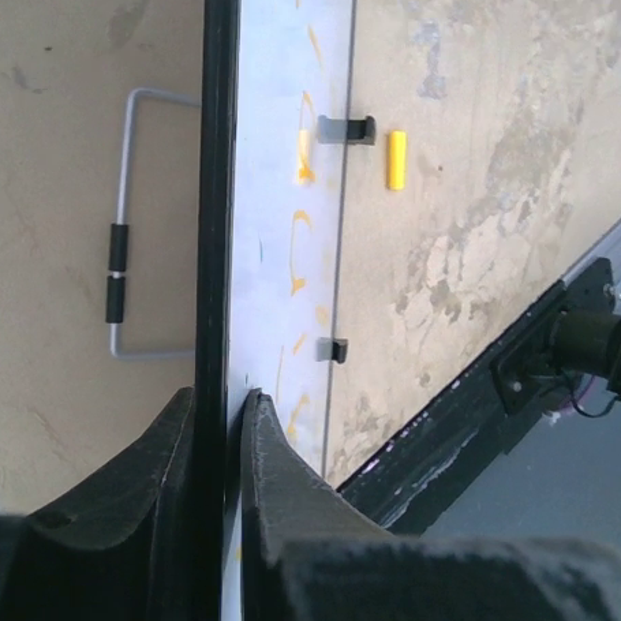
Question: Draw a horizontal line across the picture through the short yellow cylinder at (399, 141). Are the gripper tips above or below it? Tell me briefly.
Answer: The gripper tips appear below the short yellow cylinder at (399, 141) in the picture.

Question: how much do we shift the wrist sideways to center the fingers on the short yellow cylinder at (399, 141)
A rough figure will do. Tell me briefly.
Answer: Probably 11 cm right.

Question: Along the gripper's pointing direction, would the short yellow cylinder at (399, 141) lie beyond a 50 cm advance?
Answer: no

